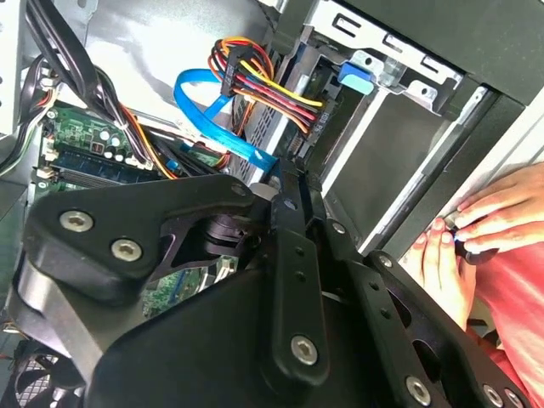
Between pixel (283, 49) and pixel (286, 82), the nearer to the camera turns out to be pixel (283, 49).
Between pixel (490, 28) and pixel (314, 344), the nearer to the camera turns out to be pixel (314, 344).
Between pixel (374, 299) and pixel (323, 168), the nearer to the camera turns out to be pixel (374, 299).
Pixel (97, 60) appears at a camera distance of 28.0 centimetres.
